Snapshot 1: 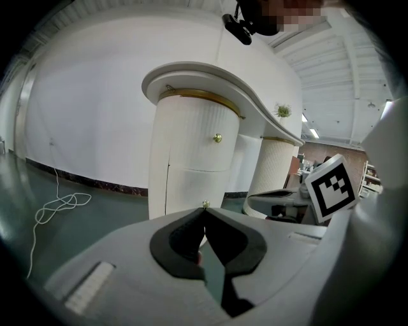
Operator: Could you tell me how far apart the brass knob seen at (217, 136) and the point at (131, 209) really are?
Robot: The distance of the brass knob seen at (217, 136) from the point at (131, 209) is about 0.812 meters.
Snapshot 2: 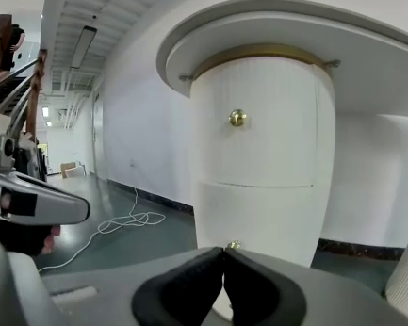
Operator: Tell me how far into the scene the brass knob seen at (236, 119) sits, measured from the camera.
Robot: Judging by eye, the brass knob seen at (236, 119) is 0.215 meters from the camera.
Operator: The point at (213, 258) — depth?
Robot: Judging by eye, the point at (213, 258) is 0.089 meters from the camera.
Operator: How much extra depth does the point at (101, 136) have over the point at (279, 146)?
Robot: In this image, the point at (101, 136) is behind the point at (279, 146) by roughly 2.314 meters.
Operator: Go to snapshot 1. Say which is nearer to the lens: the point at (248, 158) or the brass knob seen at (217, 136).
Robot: Looking at the point at (248, 158) and the brass knob seen at (217, 136), the camera sits closer to the brass knob seen at (217, 136).
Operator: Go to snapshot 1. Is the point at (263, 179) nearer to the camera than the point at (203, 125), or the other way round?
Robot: Between the point at (203, 125) and the point at (263, 179), the one more in the foreground is the point at (203, 125).
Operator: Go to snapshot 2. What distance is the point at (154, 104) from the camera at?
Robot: Along the camera's viewing axis, the point at (154, 104) is 1.311 meters out.
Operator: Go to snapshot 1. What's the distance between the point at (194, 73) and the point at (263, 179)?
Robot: Measured in 3D, the distance from the point at (194, 73) to the point at (263, 179) is 0.804 meters.
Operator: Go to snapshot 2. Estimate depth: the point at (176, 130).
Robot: From the lens, the point at (176, 130) is about 1.142 meters away.
